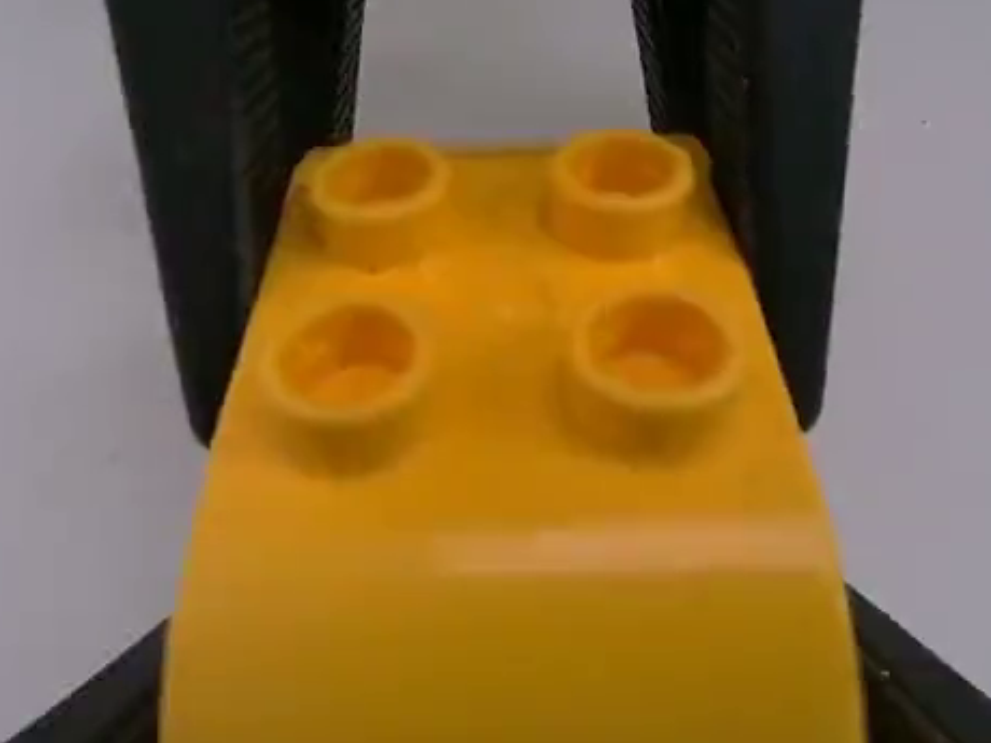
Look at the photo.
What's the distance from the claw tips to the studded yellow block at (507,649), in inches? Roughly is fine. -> 2 inches
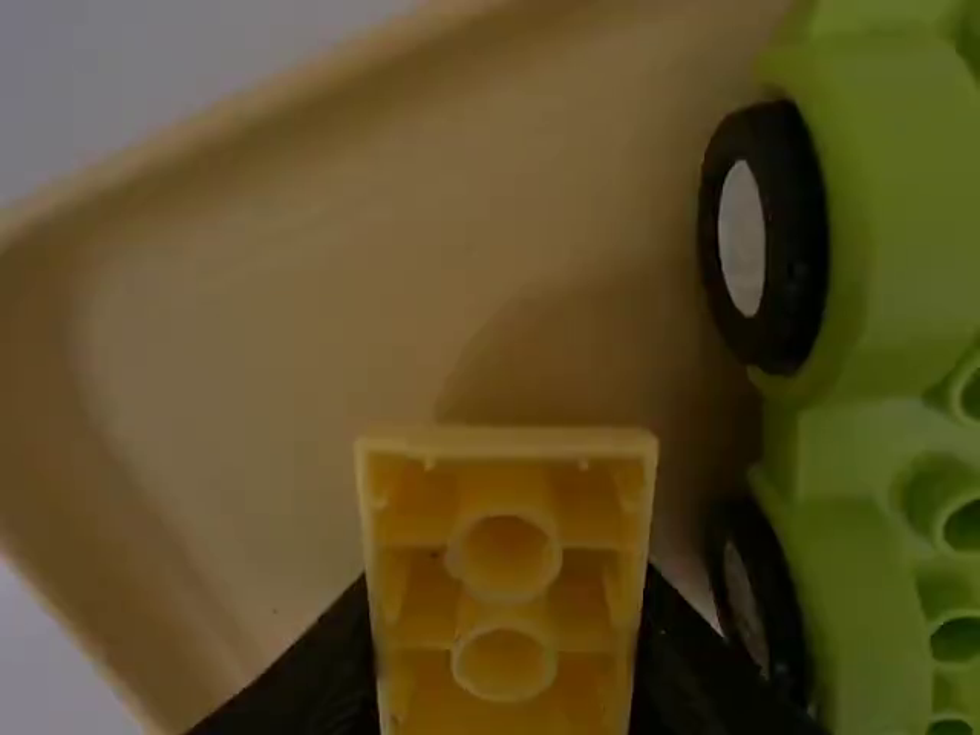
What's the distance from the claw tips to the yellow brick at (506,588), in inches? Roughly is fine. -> 1 inch
